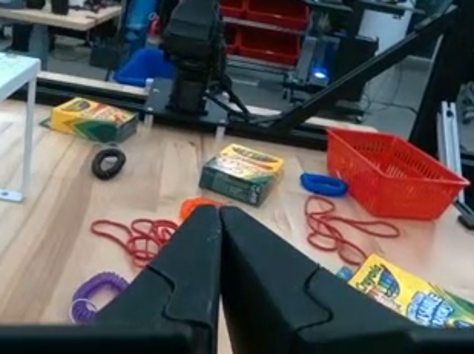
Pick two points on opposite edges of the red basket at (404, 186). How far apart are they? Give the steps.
Physical span ≈ 15.8 cm
Opposite edges: (329, 139), (442, 212)
Apparent span = sqrt((442 - 329)^2 + (212 - 139)^2) = 135 px
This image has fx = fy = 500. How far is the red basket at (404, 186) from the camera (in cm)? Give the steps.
Depth = focal length * physical span / apparent span = 500 * 15.8 / 135 = 58.5 cm
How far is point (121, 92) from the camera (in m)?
0.794
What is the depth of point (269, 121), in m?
0.755
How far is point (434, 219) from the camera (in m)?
0.582
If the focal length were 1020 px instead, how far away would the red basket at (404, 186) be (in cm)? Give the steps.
Depth = focal length * physical span / apparent span = 1020 * 15.8 / 135 = 119.4 cm
